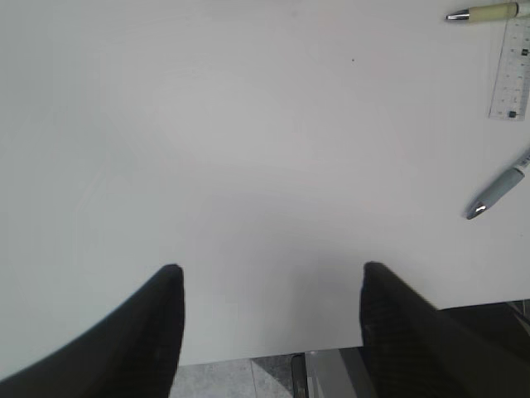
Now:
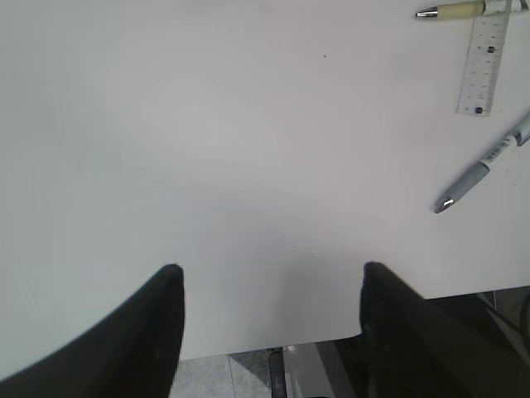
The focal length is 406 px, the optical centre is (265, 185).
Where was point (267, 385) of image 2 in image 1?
[289, 388]
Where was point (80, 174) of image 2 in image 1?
[111, 178]
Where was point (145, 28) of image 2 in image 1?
[174, 35]
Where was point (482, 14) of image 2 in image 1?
[515, 16]
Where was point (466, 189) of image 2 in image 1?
[499, 195]
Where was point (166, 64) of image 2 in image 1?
[195, 70]
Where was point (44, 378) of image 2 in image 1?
on the gripper
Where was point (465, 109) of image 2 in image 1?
[498, 113]
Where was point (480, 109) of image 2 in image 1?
[514, 113]
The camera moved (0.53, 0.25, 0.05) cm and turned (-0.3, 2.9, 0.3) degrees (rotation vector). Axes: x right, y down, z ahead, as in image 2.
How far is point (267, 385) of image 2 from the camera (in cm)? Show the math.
Same point in image 1: (289, 388)
Lens distortion: small
With the camera's turn undone = (289, 388) rotated by (0.3, -2.9, -0.3) degrees = (269, 385)
Shift in x = 269 − 267 = 2 px, too small to triangulate
Depth ≈ 107.8 cm
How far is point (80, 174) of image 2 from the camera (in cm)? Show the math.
Same point in image 1: (111, 178)
Lens distortion: small
With the camera's turn undone = (111, 178) rotated by (0.3, -2.9, -0.3) degrees = (87, 177)
Shift in x = 87 − 80 = 7 px, too small to triangulate
Depth ≈ 34.4 cm
